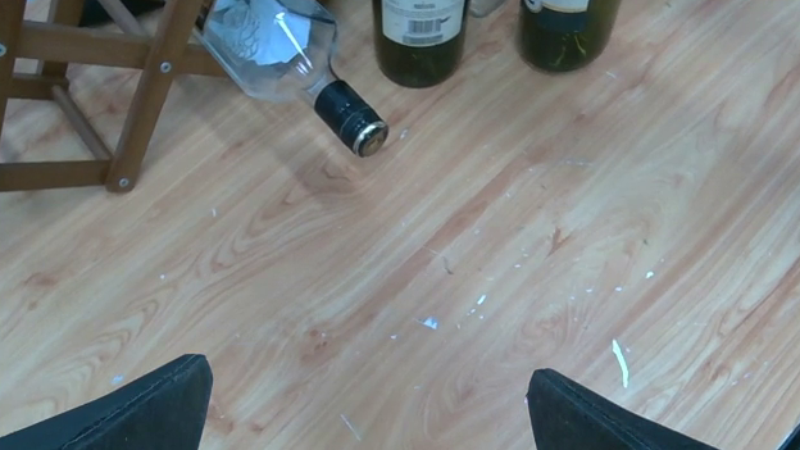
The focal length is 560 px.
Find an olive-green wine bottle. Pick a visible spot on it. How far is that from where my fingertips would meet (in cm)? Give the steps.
Where the fingertips would meet: pixel (367, 373), depth ~ 14.9 cm
Olive-green wine bottle: pixel (577, 45), depth ~ 43.5 cm
Ahead = object depth - fingertip depth = 43.5 - 14.9 = 28.6 cm
Right of the fingertips ~ 16.5 cm
Down from the fingertips ~ -22.4 cm
Straight-line distance = sqrt(ahead**2 + right**2 + down**2) = sqrt(28.6**2 + 16.5**2 + (-22.4)**2) = 39.9 cm
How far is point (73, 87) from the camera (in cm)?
48.0
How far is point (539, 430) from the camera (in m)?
0.140
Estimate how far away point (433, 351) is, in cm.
39.9
